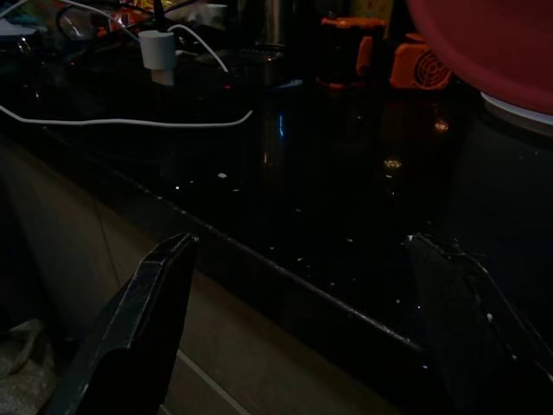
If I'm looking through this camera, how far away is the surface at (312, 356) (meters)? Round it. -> 0.23 meters
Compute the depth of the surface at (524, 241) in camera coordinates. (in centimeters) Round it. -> 22 centimeters
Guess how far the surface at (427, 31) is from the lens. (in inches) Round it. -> 7 inches
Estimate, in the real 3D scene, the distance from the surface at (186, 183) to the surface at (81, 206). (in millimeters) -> 255 millimeters
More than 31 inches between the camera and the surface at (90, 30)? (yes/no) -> no
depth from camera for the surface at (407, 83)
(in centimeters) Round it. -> 47 centimeters
